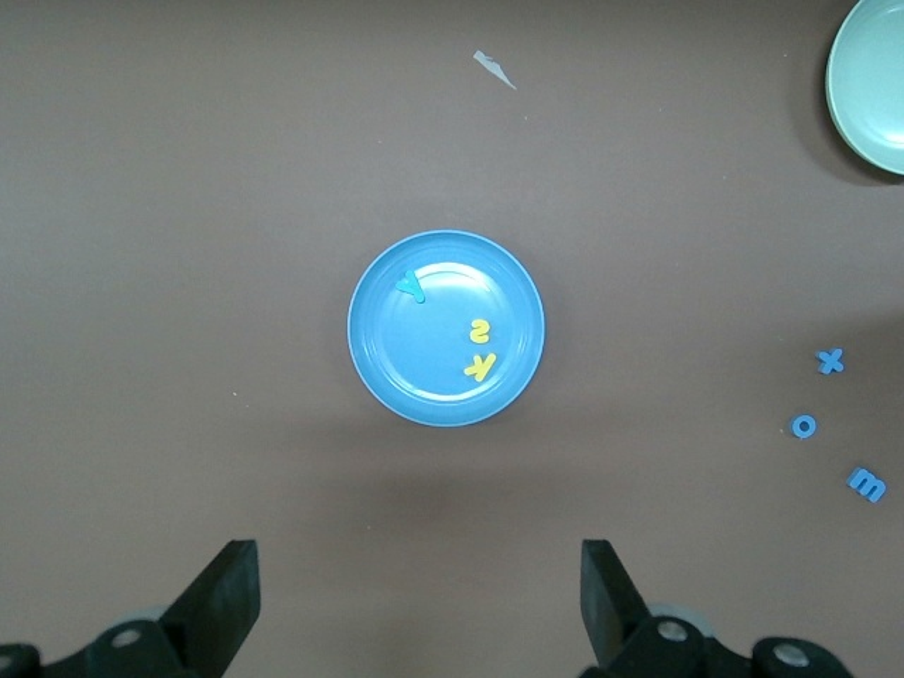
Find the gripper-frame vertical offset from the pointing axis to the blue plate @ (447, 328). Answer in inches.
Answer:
1.7 up
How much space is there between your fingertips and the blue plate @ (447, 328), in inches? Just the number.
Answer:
16.1
